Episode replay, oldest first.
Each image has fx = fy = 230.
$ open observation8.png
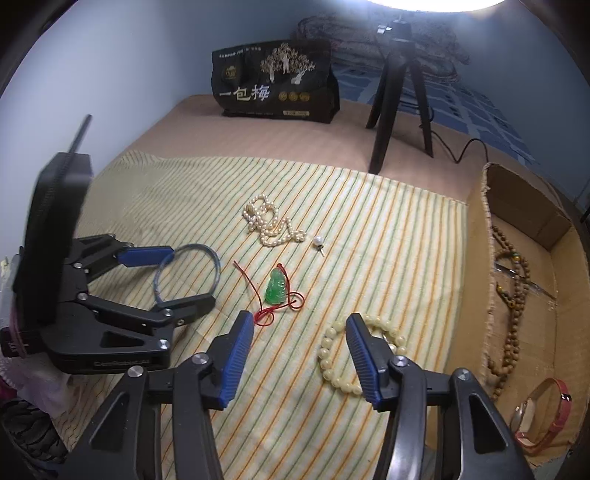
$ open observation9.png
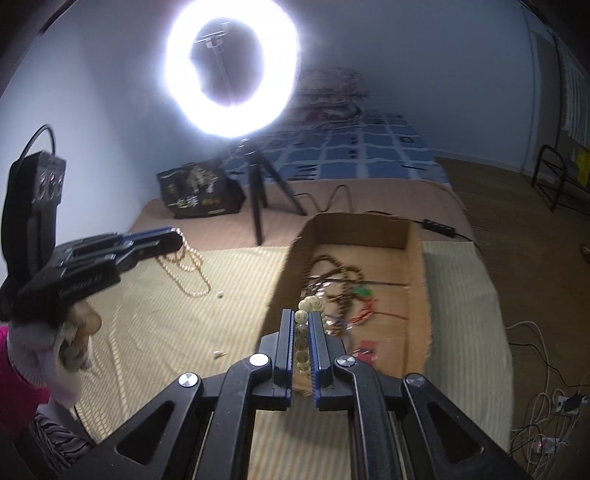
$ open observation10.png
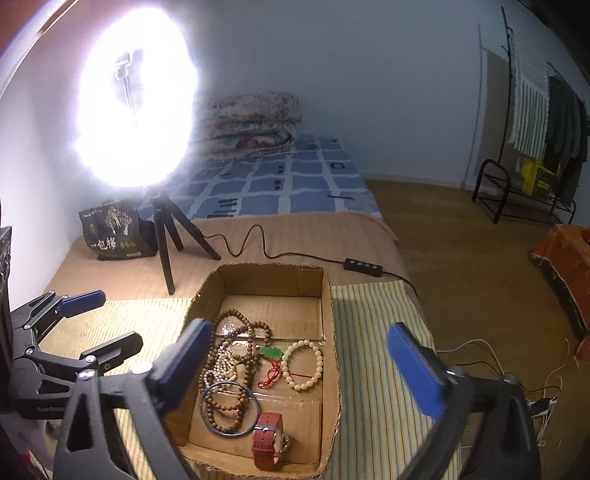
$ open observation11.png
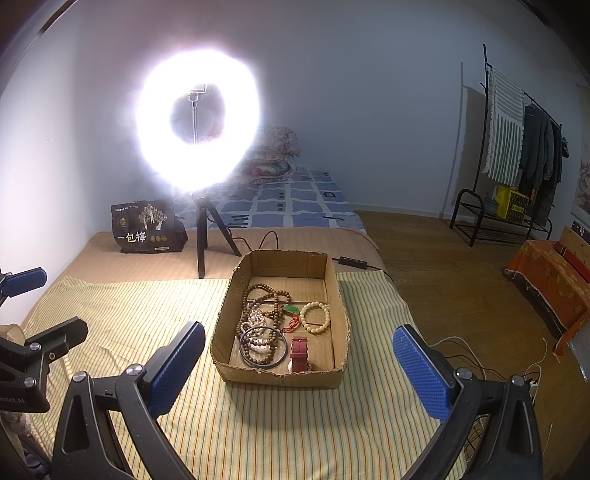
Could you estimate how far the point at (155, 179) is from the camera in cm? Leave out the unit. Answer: 101.2
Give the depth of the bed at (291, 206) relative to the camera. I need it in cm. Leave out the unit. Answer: 90.8
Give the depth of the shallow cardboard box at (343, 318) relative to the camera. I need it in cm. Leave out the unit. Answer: 31.5
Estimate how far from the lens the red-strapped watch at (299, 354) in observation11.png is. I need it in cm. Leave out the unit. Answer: 25.5
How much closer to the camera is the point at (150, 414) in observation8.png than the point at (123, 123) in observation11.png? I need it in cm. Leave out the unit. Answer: 60.3
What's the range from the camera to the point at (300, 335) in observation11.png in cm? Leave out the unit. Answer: 35.0
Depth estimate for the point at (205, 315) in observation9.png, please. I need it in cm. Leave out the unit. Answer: 34.1
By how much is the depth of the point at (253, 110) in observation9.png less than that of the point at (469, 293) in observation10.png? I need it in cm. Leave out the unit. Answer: 43.9
